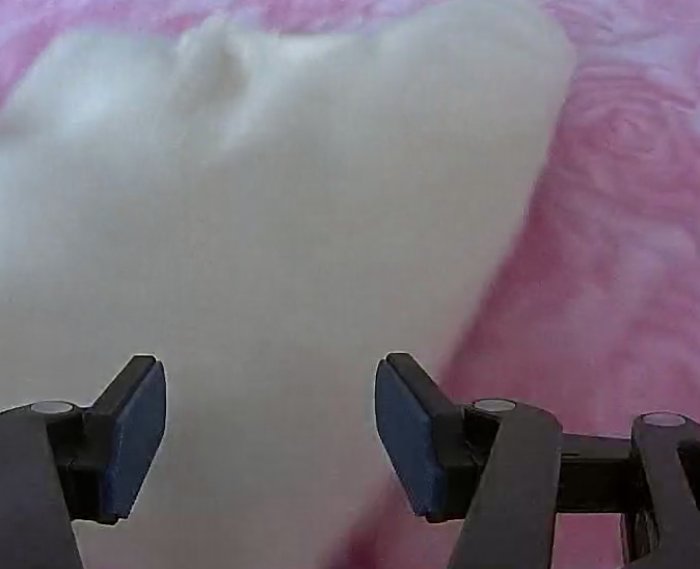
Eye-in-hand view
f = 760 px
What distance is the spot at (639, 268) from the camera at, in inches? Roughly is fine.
11

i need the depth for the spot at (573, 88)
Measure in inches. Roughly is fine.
14

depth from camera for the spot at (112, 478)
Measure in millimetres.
98

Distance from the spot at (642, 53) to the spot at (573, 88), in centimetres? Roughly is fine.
5

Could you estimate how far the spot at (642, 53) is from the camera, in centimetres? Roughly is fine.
38

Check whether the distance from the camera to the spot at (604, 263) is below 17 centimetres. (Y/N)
N

